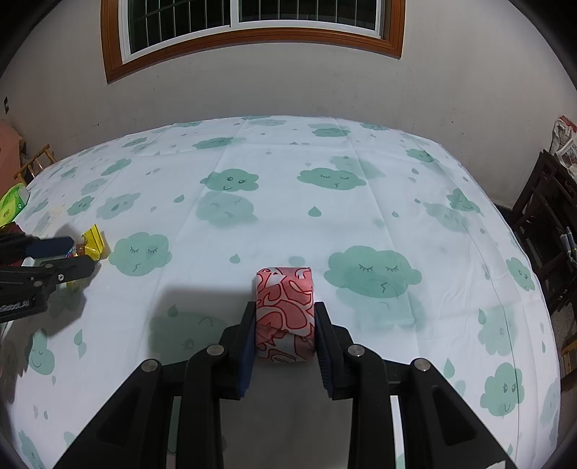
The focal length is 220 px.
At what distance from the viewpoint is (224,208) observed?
19.4 cm

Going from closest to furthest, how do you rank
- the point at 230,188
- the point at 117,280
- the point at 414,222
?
1. the point at 117,280
2. the point at 414,222
3. the point at 230,188

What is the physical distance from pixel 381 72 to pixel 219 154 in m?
0.98

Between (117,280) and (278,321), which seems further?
(117,280)

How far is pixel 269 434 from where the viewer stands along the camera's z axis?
84mm

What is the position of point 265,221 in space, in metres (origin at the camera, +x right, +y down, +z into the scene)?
(-0.015, -0.023, 0.182)

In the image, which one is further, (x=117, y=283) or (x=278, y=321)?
(x=117, y=283)

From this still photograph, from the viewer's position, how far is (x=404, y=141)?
0.33m

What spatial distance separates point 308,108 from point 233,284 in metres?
1.03

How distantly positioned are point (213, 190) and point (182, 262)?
91 mm

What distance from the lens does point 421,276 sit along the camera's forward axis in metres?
0.15

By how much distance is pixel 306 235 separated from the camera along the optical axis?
0.565ft

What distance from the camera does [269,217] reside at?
0.608 feet

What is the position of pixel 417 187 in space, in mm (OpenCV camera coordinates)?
(161, -76, 227)

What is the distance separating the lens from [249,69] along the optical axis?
0.75 metres

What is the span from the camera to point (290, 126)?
1.107 feet

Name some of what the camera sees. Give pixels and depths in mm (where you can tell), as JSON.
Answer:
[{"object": "wood-framed window", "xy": [252, 32]}, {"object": "pink wrapped snack", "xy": [284, 310], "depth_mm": 105}, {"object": "beige wall", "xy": [288, 86], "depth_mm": 814}]

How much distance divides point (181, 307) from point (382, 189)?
0.720ft
